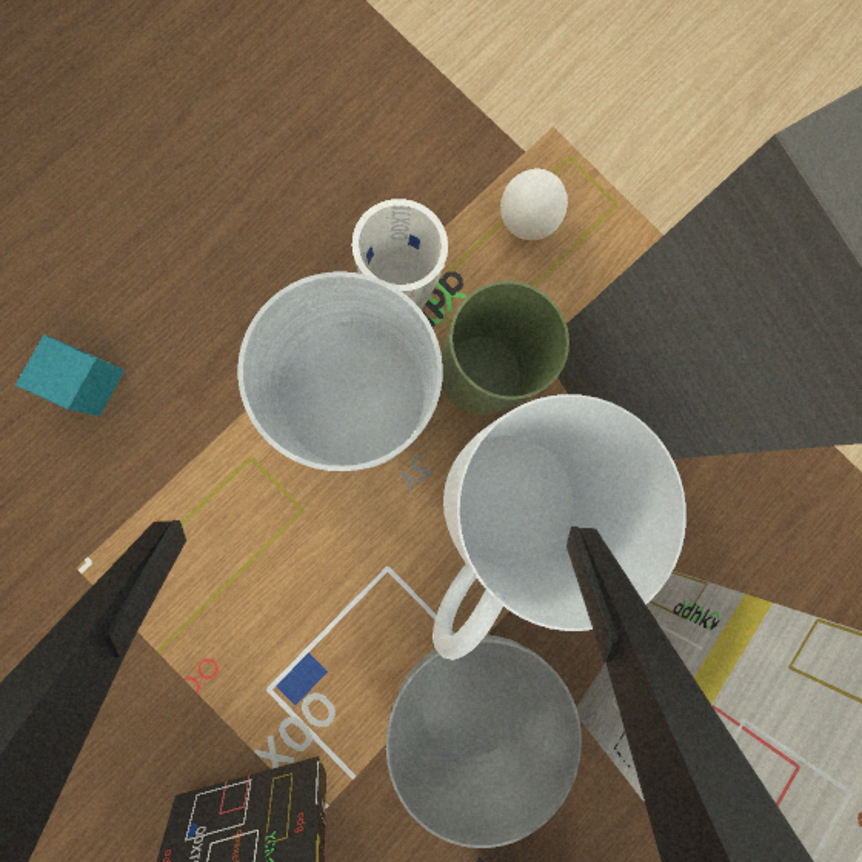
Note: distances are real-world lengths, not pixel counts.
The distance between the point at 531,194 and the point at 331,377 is 169 millimetres.
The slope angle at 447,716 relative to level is 0°.
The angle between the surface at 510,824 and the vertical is 9°.
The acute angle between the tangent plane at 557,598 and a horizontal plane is 88°.
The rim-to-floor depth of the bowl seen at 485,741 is 47 millimetres.
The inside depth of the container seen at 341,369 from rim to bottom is 78 millimetres.
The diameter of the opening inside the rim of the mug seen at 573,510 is 95 millimetres.
